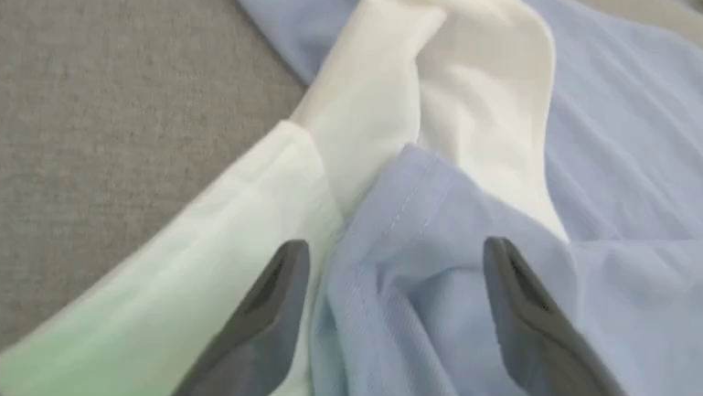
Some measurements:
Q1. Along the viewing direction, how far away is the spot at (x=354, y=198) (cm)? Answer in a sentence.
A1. Looking through the camera, the spot at (x=354, y=198) is about 13.5cm away.

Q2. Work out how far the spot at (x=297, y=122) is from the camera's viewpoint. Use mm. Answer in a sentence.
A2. The spot at (x=297, y=122) has a depth from the camera of 130mm.

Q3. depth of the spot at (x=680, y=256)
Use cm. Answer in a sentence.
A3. Measured from the camera, the spot at (x=680, y=256) is 19.5cm away.

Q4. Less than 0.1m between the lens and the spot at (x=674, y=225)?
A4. No.

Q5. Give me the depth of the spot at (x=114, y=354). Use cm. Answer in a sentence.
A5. Along the camera's viewing axis, the spot at (x=114, y=354) is 10.0cm out.

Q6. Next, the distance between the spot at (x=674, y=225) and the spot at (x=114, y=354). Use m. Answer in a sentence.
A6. In the real scene, the spot at (x=674, y=225) and the spot at (x=114, y=354) are separated by 0.249m, point to point.

